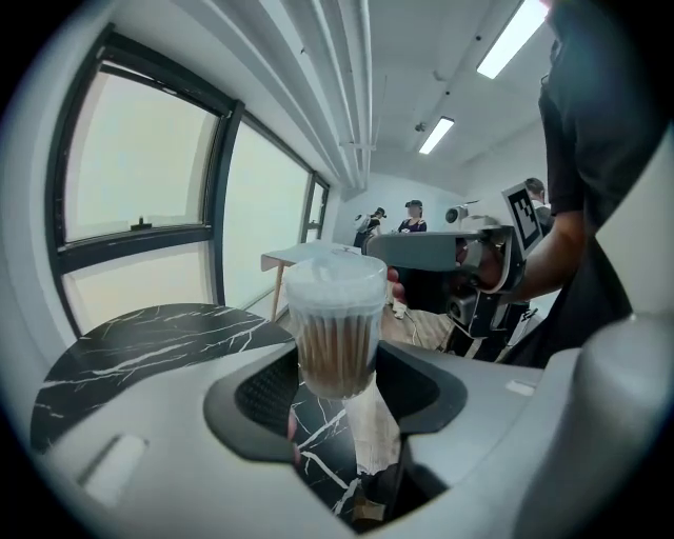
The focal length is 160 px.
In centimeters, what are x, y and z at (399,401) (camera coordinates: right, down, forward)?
(3.9, 8.5, 7.7)

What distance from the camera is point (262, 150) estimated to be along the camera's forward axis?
1154 millimetres

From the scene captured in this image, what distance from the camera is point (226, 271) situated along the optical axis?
1140 mm

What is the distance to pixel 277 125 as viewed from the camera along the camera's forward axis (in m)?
1.005

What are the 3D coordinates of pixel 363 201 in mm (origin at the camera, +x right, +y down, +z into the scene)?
(708, -1625, 3863)

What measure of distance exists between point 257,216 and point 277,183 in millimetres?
462

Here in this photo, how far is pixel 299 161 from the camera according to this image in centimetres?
175.9

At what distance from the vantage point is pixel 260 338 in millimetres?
421

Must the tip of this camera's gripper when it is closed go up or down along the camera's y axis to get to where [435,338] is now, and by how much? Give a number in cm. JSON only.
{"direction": "down", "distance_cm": 80.3}

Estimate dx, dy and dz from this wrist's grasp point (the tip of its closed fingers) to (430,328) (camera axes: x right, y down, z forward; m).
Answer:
(1.174, 0.753, 1.637)

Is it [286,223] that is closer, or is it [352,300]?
[352,300]

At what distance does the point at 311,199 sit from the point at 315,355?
2.609 metres

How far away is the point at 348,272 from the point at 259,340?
45.0 centimetres

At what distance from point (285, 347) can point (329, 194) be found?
3.498 m

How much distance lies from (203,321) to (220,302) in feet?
2.554

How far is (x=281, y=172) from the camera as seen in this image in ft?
5.084

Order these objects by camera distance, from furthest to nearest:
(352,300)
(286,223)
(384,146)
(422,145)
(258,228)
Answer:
(384,146) → (422,145) → (286,223) → (258,228) → (352,300)

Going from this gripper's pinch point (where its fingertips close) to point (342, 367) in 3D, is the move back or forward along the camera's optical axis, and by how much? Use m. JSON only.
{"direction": "back", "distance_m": 0.021}

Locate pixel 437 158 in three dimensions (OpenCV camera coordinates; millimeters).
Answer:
(2631, -2773, 3244)

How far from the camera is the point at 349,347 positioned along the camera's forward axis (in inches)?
3.37

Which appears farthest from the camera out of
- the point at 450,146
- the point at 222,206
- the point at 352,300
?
the point at 450,146

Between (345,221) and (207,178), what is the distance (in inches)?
137.14

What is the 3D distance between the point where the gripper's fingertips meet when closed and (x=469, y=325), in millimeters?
121

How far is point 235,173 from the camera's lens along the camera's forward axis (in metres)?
0.967

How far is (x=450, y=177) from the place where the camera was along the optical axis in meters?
3.298

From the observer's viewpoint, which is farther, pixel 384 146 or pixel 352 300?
pixel 384 146

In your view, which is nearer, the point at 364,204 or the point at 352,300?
the point at 352,300
